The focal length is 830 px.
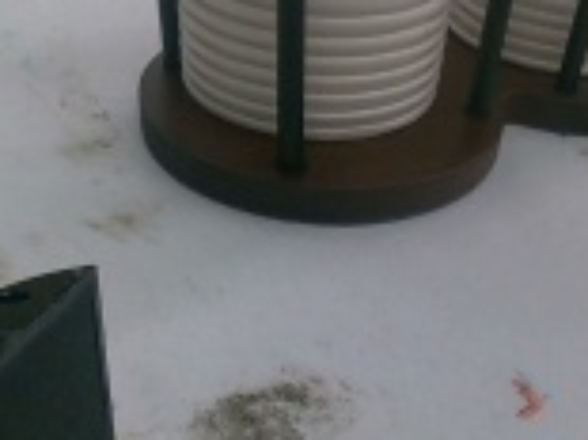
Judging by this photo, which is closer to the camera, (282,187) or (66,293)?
(66,293)

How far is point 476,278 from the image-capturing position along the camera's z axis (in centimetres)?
19.8

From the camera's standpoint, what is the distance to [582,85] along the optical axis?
26.6 centimetres

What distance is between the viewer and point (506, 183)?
0.234m

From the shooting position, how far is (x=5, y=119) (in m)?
0.248

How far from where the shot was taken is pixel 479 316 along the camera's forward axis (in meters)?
0.186

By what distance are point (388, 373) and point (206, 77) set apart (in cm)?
10.2

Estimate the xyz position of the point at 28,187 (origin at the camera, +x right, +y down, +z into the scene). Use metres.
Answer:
(-0.068, -0.008, 0.220)

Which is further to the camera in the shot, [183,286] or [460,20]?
[460,20]

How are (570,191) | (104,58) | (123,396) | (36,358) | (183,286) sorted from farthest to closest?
(104,58) → (570,191) → (183,286) → (123,396) → (36,358)

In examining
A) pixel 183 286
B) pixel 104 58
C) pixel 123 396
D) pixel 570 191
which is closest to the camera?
pixel 123 396

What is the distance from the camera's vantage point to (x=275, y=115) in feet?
0.729

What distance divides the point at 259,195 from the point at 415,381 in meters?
0.068

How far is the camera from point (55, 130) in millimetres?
245

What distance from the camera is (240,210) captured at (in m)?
0.216

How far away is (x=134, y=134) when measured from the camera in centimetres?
24.5

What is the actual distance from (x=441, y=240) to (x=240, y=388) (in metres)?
0.072

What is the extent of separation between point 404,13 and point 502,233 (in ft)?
0.201

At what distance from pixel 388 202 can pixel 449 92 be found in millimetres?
58

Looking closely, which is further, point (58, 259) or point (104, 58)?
point (104, 58)

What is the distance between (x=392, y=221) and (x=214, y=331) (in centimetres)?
6.2

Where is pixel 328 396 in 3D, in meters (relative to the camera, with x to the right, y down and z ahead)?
(0.007, 0.036, 0.164)

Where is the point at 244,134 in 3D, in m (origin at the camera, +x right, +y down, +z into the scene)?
(-0.013, -0.022, 0.226)
